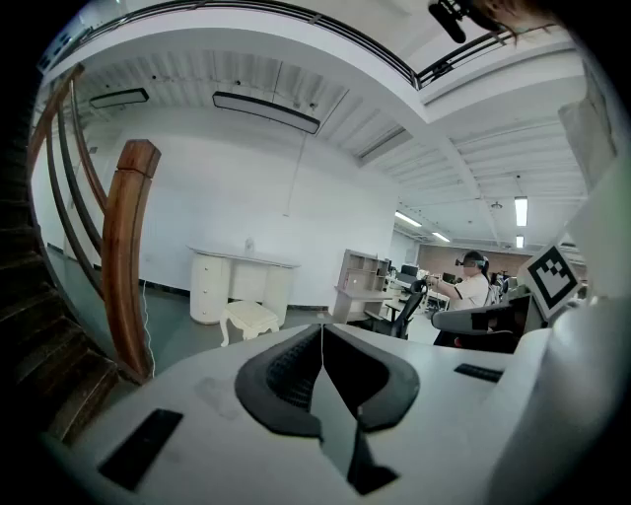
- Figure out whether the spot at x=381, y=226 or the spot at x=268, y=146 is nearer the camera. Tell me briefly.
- Looks like the spot at x=268, y=146.
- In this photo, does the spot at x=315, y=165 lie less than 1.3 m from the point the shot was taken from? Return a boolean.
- False
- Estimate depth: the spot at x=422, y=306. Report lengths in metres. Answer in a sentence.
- It's 3.68 m away.
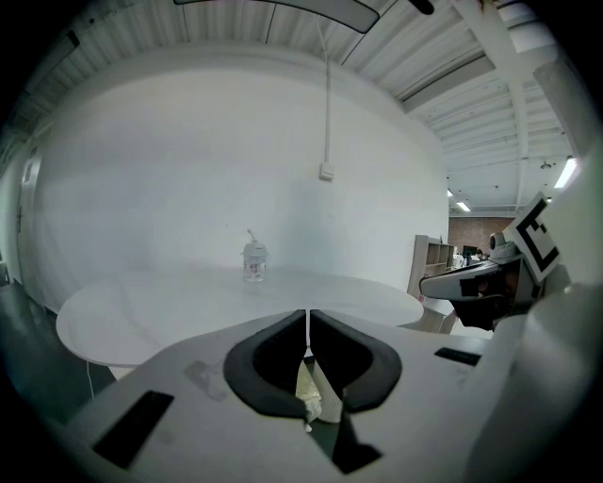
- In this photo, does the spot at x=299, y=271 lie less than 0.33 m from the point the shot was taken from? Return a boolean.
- False
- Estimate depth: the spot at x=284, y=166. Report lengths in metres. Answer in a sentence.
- It's 0.73 m away.
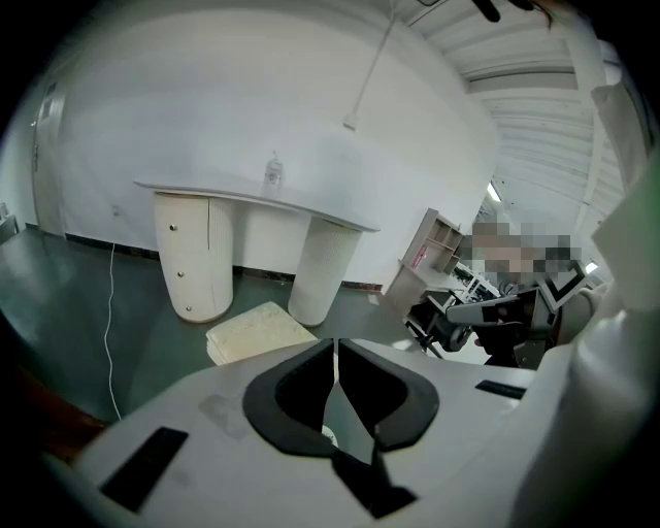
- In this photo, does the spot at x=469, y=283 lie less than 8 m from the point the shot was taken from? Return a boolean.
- True
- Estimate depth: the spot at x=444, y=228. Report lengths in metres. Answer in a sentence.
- It's 1.44 m away.
